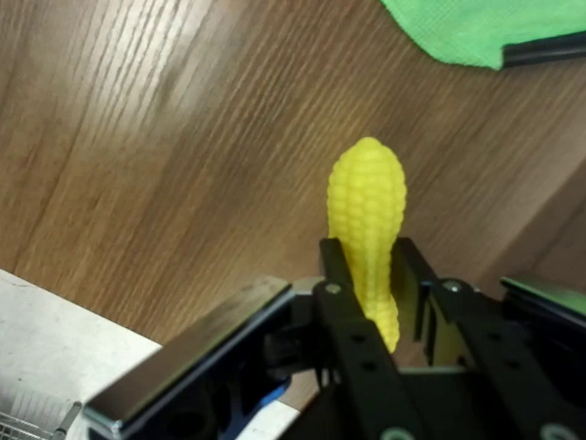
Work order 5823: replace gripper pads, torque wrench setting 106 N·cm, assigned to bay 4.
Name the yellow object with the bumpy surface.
It is a toy corn cob.
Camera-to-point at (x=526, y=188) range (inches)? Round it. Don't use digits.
nine inches
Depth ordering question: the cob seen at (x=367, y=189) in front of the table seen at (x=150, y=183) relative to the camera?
yes
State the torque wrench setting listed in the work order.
The torque wrench setting is 106 N·cm.
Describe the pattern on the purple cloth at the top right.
The cloth is green, with a fine textured weave.
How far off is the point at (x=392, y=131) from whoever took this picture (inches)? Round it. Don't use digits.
nine inches
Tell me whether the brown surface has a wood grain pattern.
Yes, it does.
